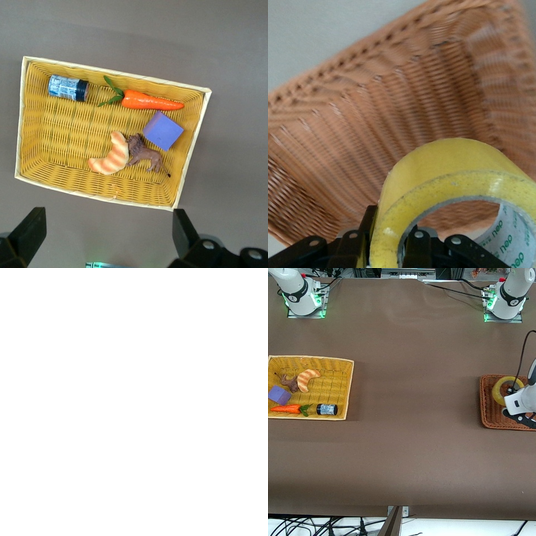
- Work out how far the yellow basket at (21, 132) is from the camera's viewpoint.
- approximately 46.8 cm
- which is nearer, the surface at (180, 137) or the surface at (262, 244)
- the surface at (180, 137)
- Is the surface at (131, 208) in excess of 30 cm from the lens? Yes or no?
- yes
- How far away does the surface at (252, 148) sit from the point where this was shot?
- approximately 54.0 cm
